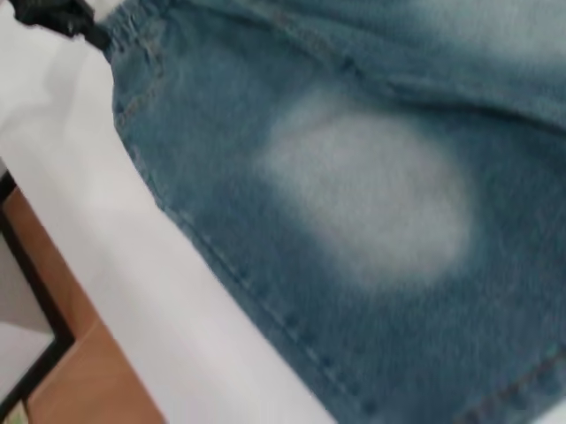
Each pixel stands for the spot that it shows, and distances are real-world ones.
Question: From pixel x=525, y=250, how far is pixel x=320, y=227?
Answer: 11.9 centimeters.

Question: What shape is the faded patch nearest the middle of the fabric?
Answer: It is a soft-edged, roughly oval patch.

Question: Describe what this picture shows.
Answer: A blurry view of a blue denim garment with pale faded patches lying on a white surface, with a brown area and a black-edged object at the lower left.

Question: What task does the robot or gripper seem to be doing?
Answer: Probably handling or folding clothing

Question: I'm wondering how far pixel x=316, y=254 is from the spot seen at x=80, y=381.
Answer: 130.9 centimeters.

